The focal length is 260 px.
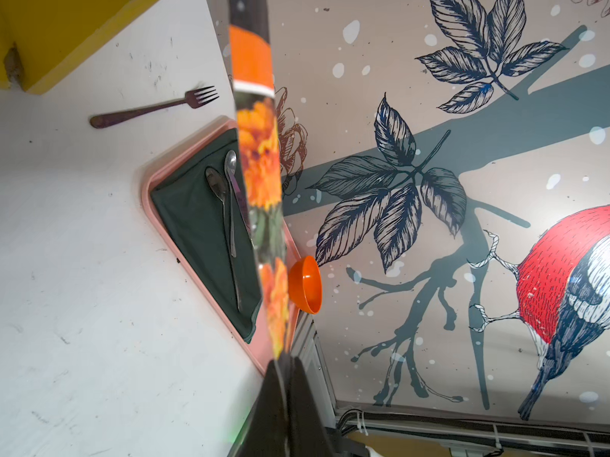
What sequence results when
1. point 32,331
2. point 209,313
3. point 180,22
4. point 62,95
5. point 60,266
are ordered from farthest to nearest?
point 180,22 → point 209,313 → point 62,95 → point 60,266 → point 32,331

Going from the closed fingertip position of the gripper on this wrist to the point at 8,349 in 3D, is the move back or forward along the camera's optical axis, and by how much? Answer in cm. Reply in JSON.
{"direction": "forward", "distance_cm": 5.9}

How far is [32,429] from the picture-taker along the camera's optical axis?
0.16 meters

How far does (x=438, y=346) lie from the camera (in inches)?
23.15

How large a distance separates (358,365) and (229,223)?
49.1cm

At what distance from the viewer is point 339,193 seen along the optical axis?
56.1 cm

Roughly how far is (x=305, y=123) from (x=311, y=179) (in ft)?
0.36

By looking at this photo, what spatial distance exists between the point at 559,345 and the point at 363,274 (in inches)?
14.33

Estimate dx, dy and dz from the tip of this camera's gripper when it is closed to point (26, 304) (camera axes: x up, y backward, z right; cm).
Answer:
(-0.2, -7.0, -18.8)

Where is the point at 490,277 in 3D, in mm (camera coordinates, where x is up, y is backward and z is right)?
(-87, -521, 350)

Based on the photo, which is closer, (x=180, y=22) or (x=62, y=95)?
(x=62, y=95)

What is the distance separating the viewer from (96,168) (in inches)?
8.93

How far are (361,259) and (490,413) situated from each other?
408 millimetres

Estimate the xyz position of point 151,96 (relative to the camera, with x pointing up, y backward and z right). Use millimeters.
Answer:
(155, -302, -192)

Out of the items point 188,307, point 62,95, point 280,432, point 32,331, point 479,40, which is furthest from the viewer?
point 479,40

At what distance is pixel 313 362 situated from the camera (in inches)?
23.95

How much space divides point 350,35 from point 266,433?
56.9 centimetres

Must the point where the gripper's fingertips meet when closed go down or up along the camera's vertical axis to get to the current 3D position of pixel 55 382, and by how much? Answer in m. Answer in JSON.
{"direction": "down", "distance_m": 0.057}

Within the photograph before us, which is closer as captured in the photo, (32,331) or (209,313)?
(32,331)

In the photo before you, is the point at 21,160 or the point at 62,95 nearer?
the point at 21,160

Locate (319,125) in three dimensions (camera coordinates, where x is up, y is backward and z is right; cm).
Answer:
(20.2, -53.5, 2.8)

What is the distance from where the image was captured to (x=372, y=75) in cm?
48.3

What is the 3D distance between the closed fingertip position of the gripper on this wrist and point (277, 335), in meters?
0.03

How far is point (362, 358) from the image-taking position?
65.5 centimetres

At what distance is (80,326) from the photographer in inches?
7.66

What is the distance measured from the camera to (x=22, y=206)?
0.562 feet

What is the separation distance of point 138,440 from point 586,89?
70.6 cm
